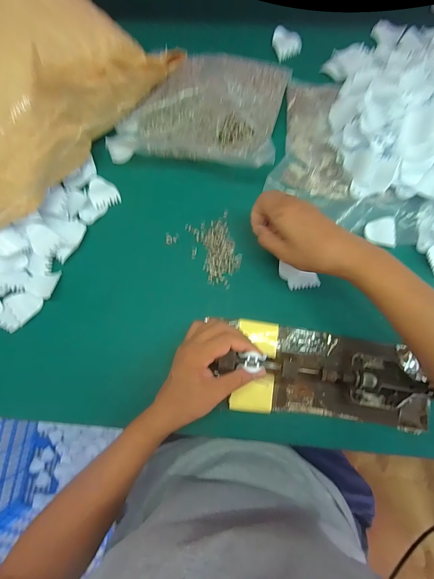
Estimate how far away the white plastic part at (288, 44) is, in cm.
47.3
